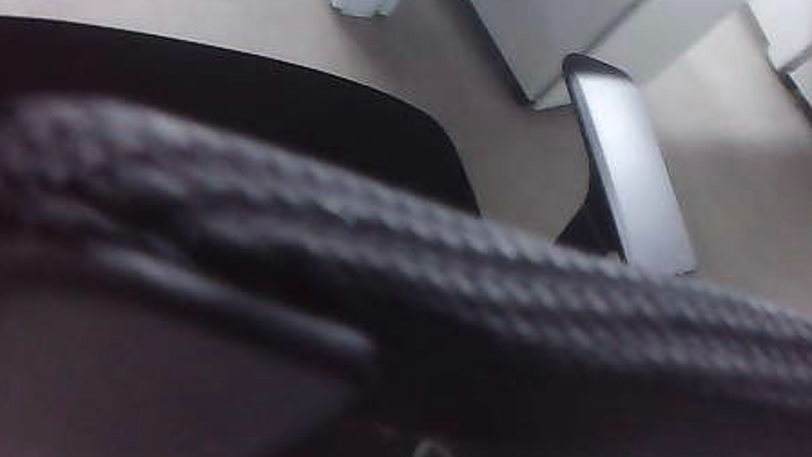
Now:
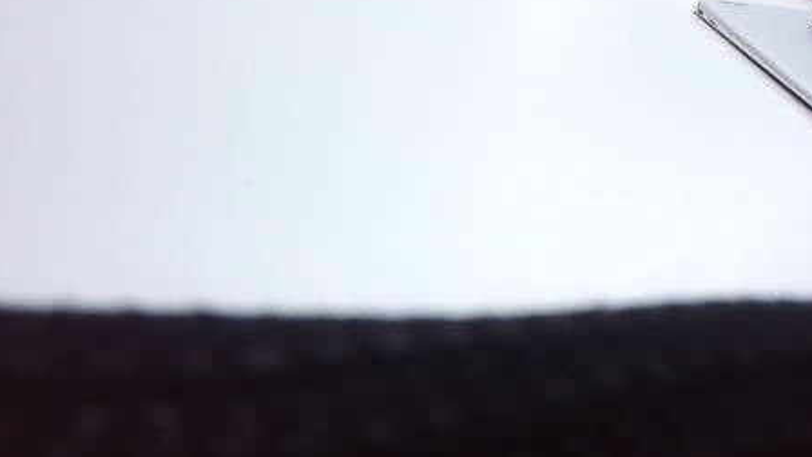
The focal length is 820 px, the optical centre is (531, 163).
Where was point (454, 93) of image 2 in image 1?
out of view
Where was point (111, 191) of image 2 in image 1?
out of view
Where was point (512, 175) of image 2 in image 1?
out of view
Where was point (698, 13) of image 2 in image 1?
out of view
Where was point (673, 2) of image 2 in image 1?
out of view
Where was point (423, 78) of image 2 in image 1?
out of view
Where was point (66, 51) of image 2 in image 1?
out of view
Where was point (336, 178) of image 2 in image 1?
out of view
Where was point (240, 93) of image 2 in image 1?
out of view
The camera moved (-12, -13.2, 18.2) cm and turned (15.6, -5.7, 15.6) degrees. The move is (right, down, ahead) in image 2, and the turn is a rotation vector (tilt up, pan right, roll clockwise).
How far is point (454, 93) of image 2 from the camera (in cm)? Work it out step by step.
Match in image 1: out of view, so can't triangulate
Estimated depth ≈ 54.0 cm
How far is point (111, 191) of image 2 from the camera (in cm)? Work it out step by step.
Match in image 1: out of view, so can't triangulate
Estimated depth ≈ 36.0 cm
